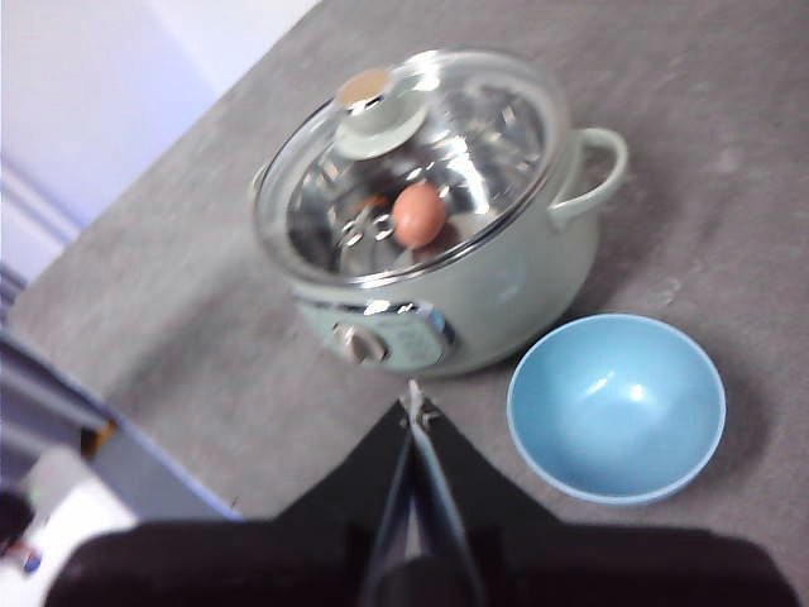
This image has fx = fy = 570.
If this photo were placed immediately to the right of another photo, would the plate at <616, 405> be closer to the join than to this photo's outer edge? no
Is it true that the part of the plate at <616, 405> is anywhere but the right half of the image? no
